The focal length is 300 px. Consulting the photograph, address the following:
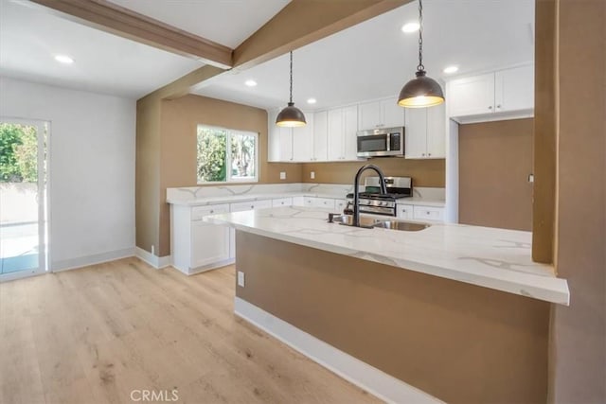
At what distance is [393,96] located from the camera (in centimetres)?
439

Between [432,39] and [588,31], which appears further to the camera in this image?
[432,39]

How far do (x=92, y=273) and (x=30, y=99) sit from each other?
2.29m

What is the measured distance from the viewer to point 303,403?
68.2 inches

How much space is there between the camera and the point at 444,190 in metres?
4.27

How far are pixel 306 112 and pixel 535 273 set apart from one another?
474cm

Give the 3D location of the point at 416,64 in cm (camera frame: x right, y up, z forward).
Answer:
(117, 142, 313)

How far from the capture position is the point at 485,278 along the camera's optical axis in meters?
1.12

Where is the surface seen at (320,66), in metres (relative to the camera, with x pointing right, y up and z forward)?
(0.19, 1.44, 3.21)

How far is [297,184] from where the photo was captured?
6145 millimetres

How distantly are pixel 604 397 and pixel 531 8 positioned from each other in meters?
2.32

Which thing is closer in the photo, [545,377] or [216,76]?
[545,377]

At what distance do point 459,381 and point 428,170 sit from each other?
345 centimetres

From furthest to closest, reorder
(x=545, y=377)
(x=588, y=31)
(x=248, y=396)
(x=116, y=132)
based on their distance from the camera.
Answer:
(x=116, y=132)
(x=248, y=396)
(x=545, y=377)
(x=588, y=31)

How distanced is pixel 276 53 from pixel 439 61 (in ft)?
5.77

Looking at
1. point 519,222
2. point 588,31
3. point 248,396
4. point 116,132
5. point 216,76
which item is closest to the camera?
point 588,31

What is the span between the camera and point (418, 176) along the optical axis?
4.55 meters

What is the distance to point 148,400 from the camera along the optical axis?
1.76 metres

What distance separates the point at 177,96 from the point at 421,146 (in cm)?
329

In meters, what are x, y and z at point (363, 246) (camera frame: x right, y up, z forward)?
(0.31, -0.23, 1.57)

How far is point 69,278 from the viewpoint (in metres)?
3.75

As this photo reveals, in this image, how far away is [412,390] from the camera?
163 centimetres

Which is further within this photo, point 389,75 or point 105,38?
point 389,75
